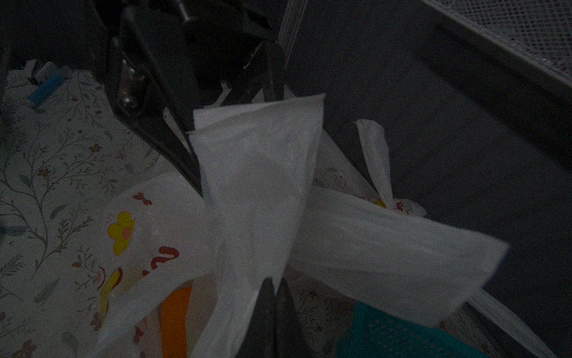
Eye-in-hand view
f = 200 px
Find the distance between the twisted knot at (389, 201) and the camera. 30.8 centimeters.
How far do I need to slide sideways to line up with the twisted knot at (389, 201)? Right 17.0 centimeters.
